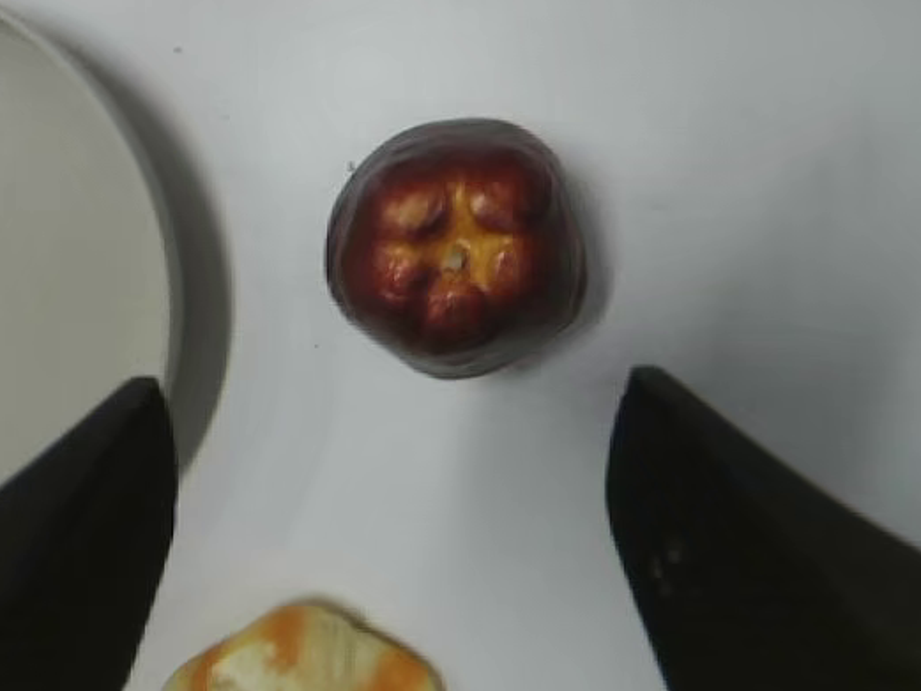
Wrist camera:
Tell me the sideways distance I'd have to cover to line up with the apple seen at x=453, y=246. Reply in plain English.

The side offset from the fingertips to the apple seen at x=453, y=246 works out to 1.5 centimetres right.

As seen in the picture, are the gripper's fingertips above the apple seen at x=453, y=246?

No.

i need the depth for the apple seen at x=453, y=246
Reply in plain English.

The apple seen at x=453, y=246 is at a depth of 19.4 centimetres.

